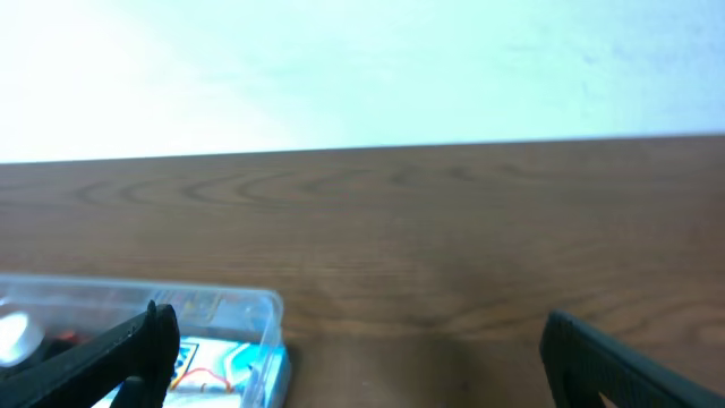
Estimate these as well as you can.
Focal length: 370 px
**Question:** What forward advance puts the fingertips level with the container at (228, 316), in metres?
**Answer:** The container at (228, 316): 0.187m.

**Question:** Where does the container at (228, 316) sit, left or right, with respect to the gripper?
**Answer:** For the container at (228, 316), it's left.

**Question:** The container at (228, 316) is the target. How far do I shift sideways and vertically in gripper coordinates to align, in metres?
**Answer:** Move the gripper 0.120m left and 0.161m down.

